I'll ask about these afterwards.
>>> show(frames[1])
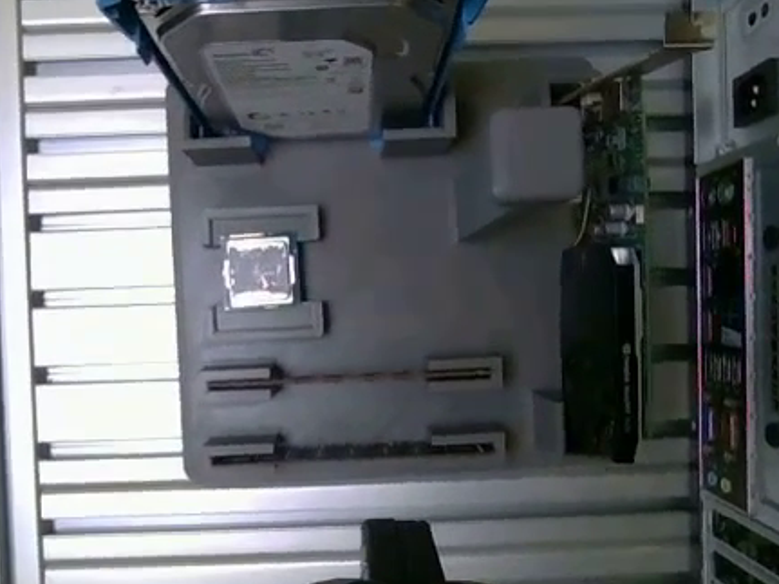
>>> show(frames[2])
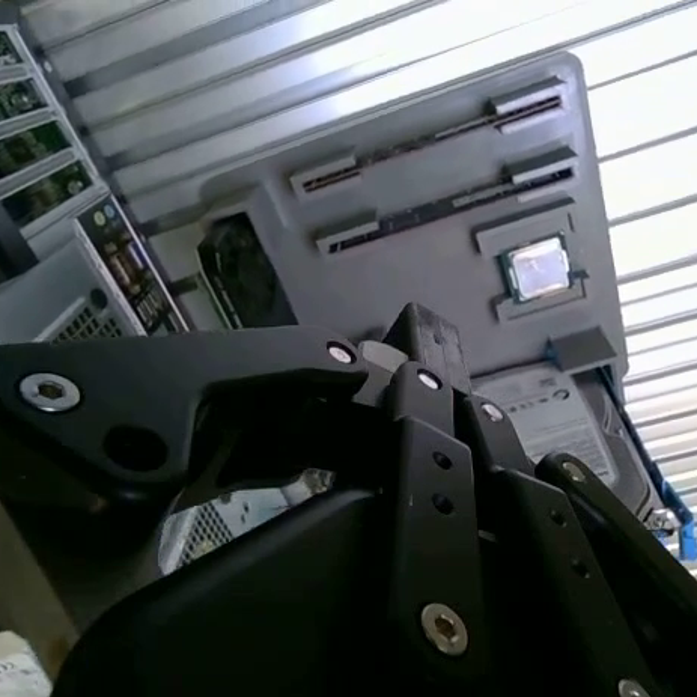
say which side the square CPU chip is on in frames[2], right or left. Right
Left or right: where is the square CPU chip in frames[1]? Left
